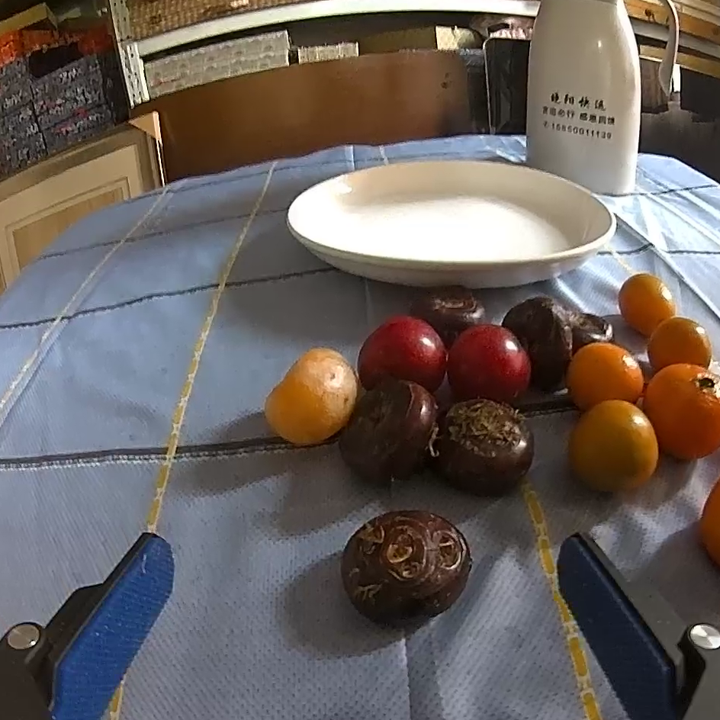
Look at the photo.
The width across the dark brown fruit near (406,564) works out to 42 mm.
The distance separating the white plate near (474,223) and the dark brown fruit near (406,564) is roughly 315 mm.
